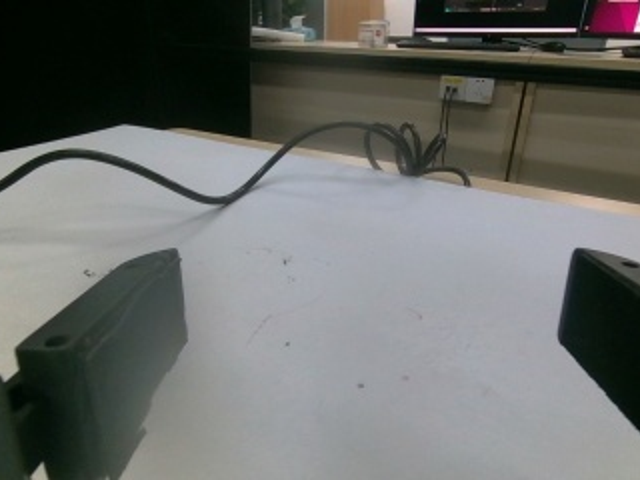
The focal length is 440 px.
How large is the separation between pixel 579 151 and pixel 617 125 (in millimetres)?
119

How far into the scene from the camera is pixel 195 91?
4.449ft

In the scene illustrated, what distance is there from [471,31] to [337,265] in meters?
1.501

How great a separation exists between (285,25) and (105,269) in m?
1.941

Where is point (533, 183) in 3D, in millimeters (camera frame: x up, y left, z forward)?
(189, -706, 1415)

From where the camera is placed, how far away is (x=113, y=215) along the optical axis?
37.6 cm

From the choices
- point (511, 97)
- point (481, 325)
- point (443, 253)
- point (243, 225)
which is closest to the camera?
point (481, 325)

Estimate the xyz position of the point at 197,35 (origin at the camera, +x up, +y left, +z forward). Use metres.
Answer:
(0.619, 0.370, 1.318)

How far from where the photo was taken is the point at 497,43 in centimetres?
144.7

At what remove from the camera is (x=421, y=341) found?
0.226 meters

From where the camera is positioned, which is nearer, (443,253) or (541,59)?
(443,253)

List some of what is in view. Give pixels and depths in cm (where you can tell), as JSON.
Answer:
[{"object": "wall socket", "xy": [469, 91], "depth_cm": 139.4}, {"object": "cable", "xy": [215, 201]}]

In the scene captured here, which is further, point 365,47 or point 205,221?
point 365,47

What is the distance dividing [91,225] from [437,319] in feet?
0.926

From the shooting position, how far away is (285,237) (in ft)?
1.097

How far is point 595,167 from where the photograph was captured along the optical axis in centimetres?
130.8

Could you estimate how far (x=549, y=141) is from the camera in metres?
1.345

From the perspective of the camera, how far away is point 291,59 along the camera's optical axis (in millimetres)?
1665
